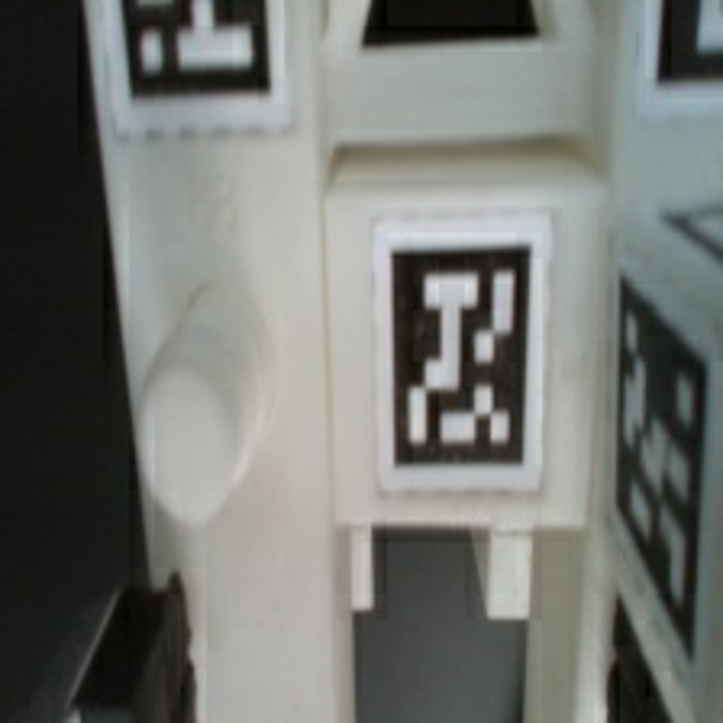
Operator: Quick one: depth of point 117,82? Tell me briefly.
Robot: I'd estimate 7.6cm.
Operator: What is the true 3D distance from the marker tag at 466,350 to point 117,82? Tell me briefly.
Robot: roughly 5.8cm
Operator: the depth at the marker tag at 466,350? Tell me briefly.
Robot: Roughly 8.1cm.
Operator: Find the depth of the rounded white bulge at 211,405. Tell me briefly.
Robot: I'd say 6.8cm.
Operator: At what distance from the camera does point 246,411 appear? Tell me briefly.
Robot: 7.2cm.
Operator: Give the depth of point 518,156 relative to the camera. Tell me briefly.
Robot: It's 8.1cm away.
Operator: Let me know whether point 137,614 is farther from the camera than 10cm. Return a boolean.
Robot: False
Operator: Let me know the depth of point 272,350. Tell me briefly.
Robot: Roughly 8.1cm from the viewpoint.
